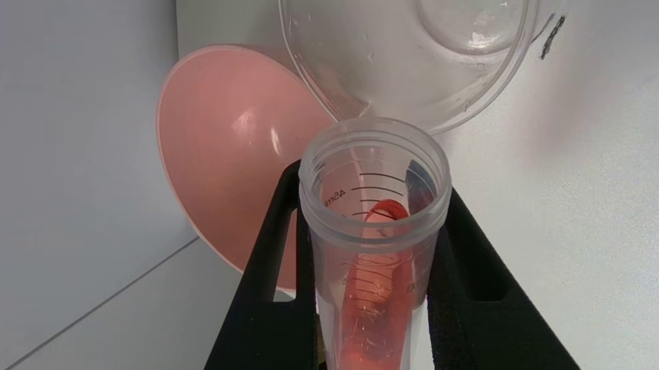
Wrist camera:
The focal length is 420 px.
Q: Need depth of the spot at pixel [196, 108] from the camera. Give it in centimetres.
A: ~26.5 centimetres.
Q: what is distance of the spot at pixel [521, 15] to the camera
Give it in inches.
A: ~7.7 inches.
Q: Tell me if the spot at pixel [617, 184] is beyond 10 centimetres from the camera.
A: Yes.
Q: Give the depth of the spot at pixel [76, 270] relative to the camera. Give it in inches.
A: ~12.9 inches.
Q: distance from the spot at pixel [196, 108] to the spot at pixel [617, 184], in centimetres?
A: ~24.0 centimetres.
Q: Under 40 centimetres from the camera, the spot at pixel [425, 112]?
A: Yes.
